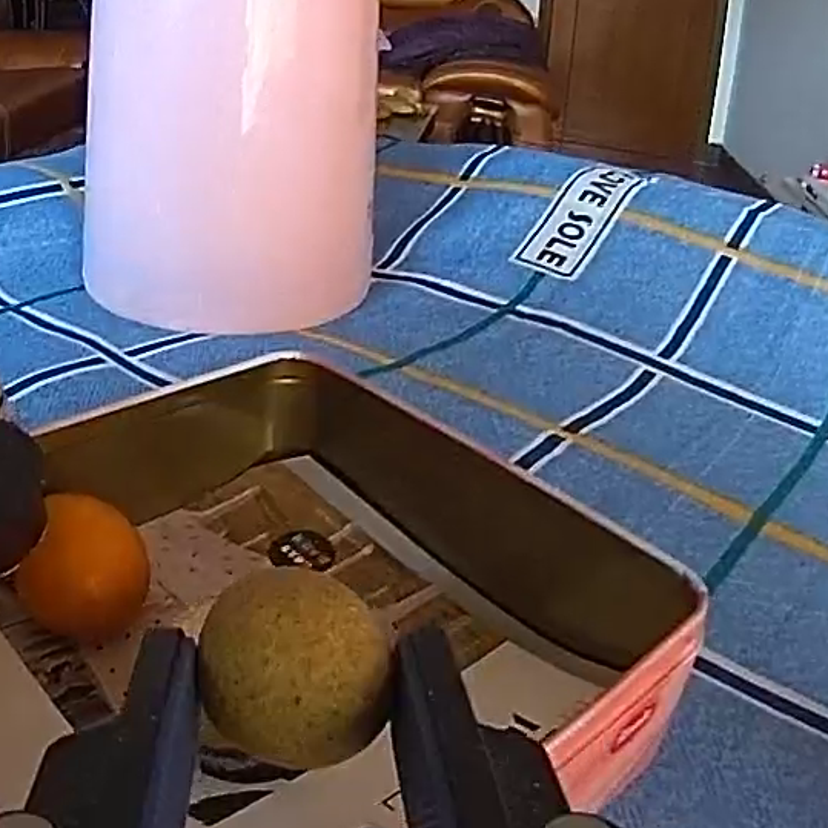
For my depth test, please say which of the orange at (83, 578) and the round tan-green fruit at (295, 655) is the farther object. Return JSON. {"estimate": "orange"}
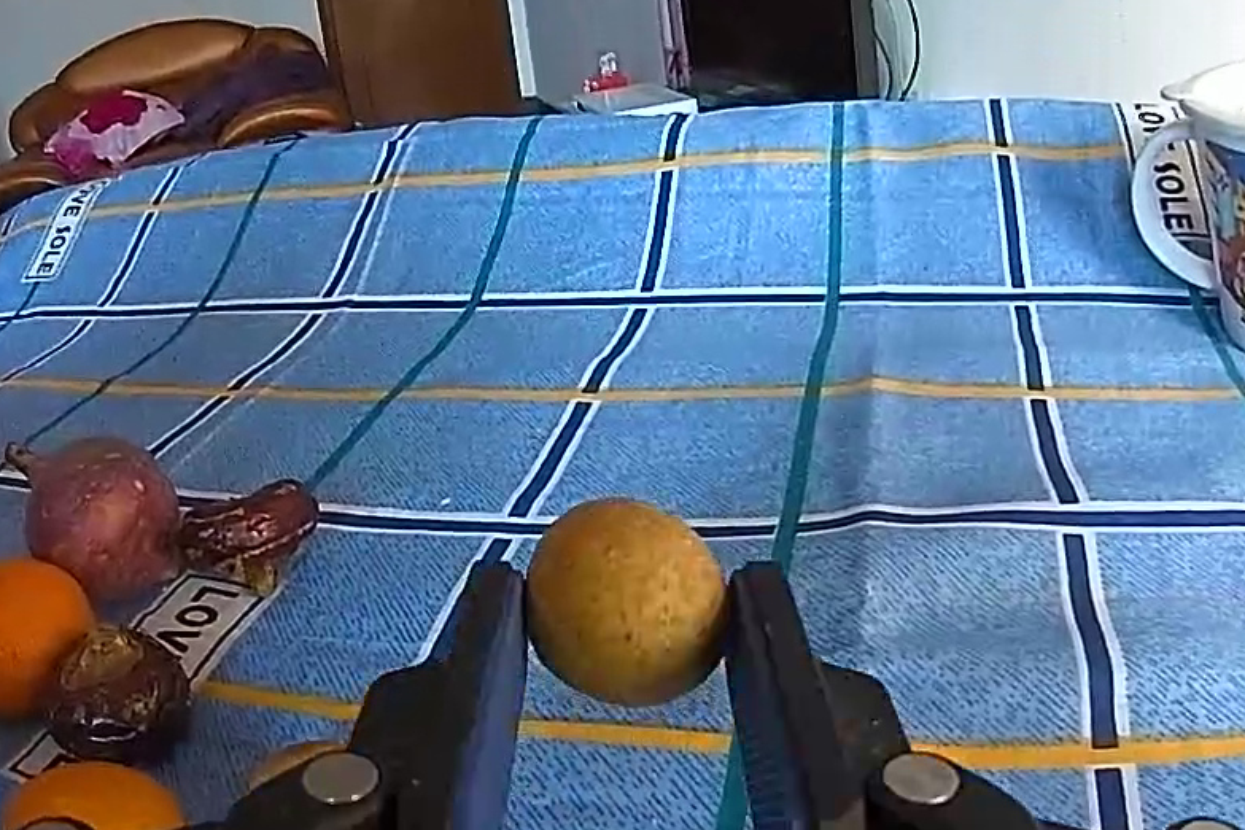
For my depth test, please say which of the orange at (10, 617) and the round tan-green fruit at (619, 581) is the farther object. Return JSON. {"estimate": "orange"}
